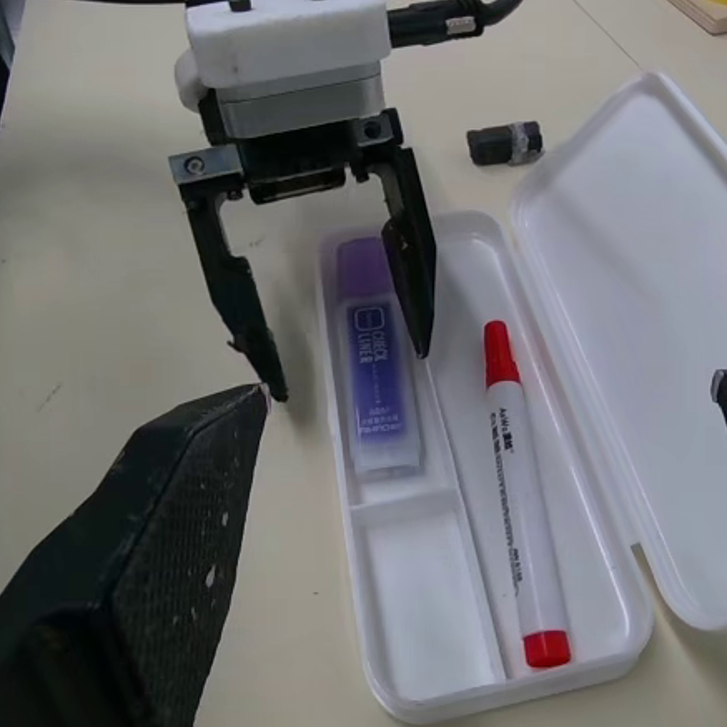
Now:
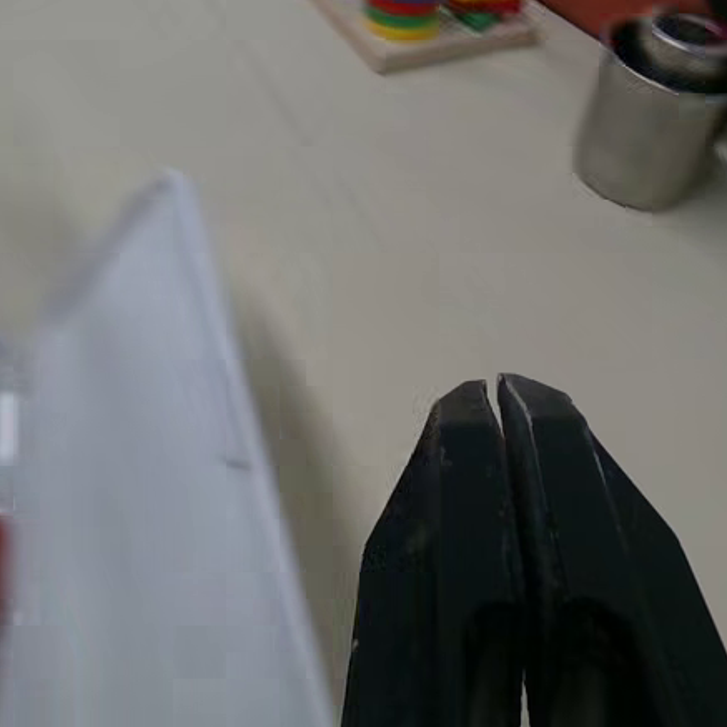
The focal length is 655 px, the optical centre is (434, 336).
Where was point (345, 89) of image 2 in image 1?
[684, 47]
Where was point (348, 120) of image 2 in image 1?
[692, 73]
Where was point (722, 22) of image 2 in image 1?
out of view
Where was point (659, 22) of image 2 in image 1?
out of view
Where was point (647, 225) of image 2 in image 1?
out of view
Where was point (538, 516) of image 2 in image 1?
on the gripper
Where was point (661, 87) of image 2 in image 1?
out of view
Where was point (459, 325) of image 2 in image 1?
out of view
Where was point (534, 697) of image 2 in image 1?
on the gripper
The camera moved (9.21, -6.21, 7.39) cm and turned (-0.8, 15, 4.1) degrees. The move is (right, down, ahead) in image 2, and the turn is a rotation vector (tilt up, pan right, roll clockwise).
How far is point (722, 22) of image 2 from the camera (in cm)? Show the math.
Match in image 1: out of view, so can't triangulate
Depth ≈ 35.6 cm
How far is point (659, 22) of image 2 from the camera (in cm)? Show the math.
Match in image 1: out of view, so can't triangulate
Depth ≈ 31.7 cm
